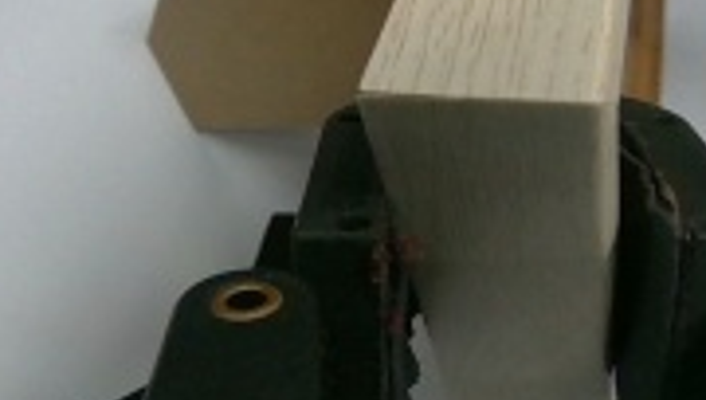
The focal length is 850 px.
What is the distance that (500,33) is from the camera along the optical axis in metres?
0.08

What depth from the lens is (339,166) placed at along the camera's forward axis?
92mm

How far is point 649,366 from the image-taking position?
0.08 meters

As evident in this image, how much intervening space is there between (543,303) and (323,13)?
7.91 inches

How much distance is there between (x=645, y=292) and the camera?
8.4 cm

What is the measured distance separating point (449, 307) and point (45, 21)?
274 mm

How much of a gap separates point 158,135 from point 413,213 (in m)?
0.23

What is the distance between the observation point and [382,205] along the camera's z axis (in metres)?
0.08

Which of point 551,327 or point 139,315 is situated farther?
point 139,315

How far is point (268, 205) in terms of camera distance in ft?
0.94

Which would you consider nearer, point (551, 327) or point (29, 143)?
point (551, 327)

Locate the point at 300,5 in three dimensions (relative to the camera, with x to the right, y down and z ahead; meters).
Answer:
(-0.017, -0.063, 0.275)

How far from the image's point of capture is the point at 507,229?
8.1cm

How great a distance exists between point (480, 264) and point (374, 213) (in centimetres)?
1.2

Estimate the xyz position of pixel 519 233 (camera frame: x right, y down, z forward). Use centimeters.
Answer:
(1.6, 0.3, 8.0)

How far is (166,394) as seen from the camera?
6.3 cm

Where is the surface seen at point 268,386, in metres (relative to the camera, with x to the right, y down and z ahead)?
(-0.006, 0.013, 0.064)

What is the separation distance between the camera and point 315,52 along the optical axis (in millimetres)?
276

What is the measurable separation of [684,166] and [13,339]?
21.1cm

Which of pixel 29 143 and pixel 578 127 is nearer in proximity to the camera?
pixel 578 127
